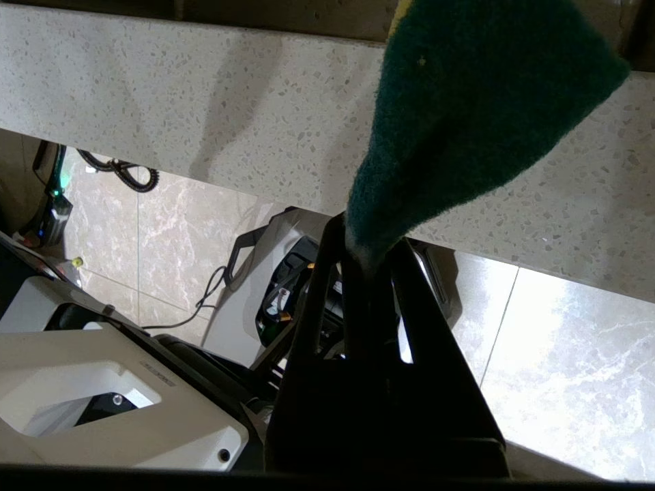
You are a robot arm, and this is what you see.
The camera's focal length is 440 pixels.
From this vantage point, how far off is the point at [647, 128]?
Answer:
Seen from the camera, the point at [647, 128] lies at a depth of 19.9 cm.
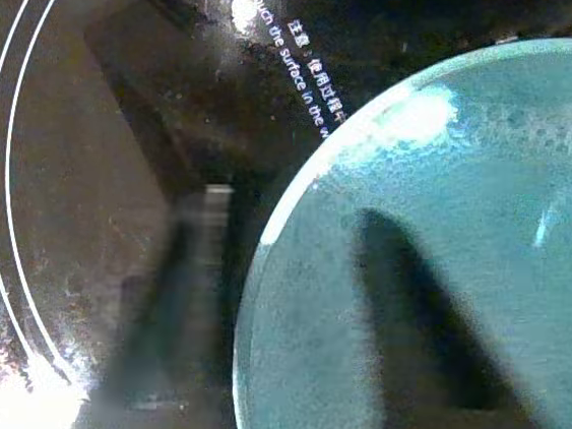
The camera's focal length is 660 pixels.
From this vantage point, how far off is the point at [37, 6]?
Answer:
Seen from the camera, the point at [37, 6] lies at a depth of 18.0 cm.
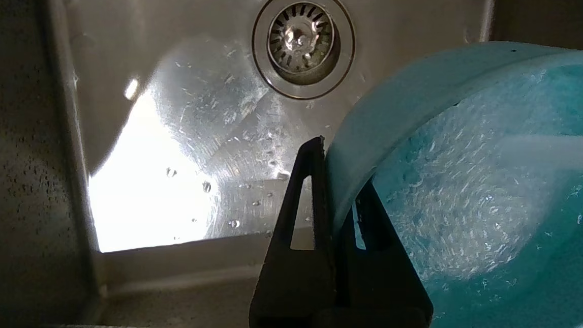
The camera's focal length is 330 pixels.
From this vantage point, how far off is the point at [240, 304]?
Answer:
Seen from the camera, the point at [240, 304] lies at a depth of 36.4 cm.
